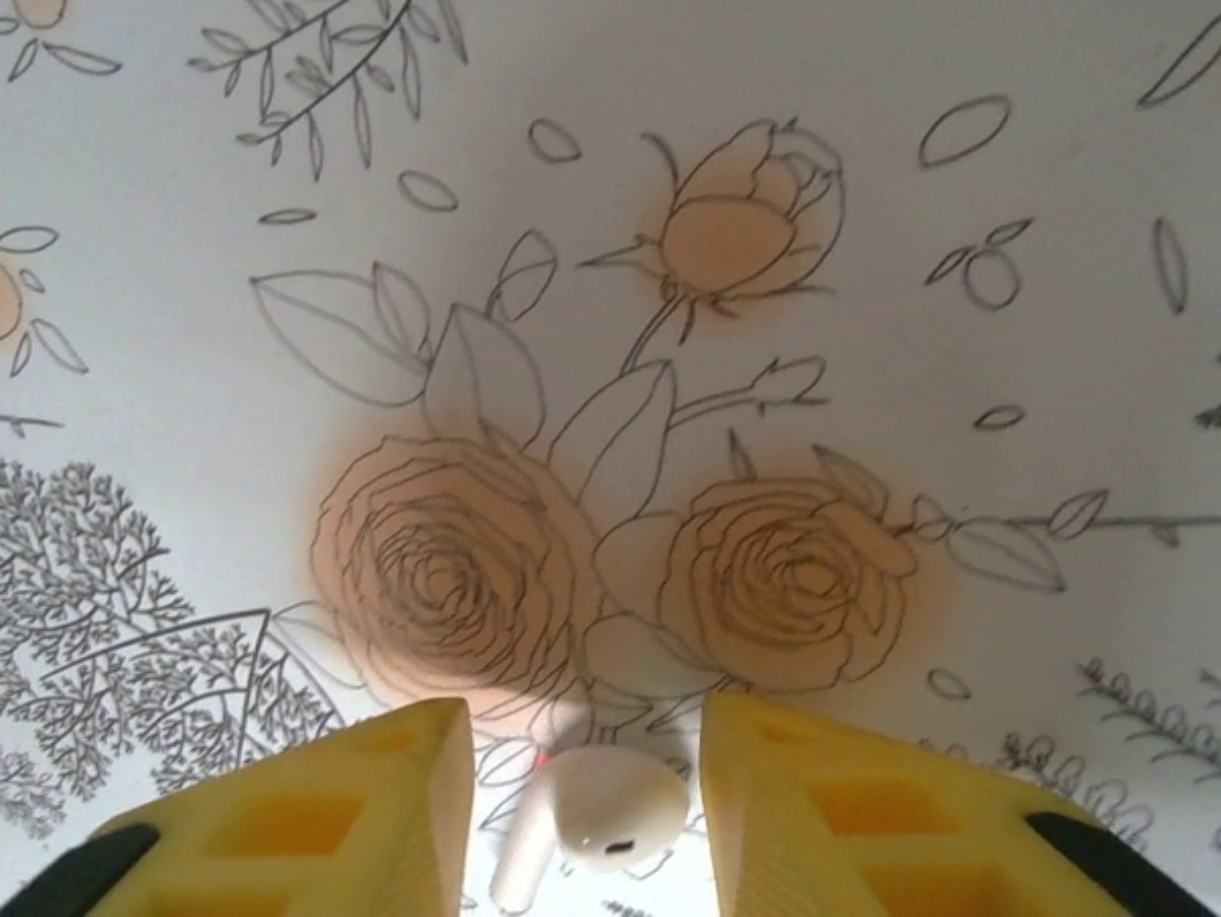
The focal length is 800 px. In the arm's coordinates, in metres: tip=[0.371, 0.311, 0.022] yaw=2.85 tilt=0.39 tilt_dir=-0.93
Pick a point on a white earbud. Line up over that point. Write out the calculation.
White earbud: pixel (611, 806)
Spot straight below the gripper: (601, 706)
Gap right in the image ≈ 0.003 m
Gap up in the image ≈ -0.011 m
Image right, in the arm's axes = (cos(yaw), sin(yaw)) = (cos(2.85), sin(2.85)) = (-0.958, 0.287)
Image up, in the arm's axes = (-sin(yaw), cos(yaw)) = (-0.287, -0.958)
Move = gap right × image right + gap up × image up = 0.003 × (-0.958, 0.287) + (-0.011) × (-0.287, -0.958) = (0.000, 0.011) m
New position = tip + move = (0.371, 0.311) + (0.000, 0.011) = (0.371, 0.322) m
Length of the move = √(0.000² + 0.011²) = 0.011 m
Lined up already (within 0.02 m)? 0.011 < 0.02, so yes
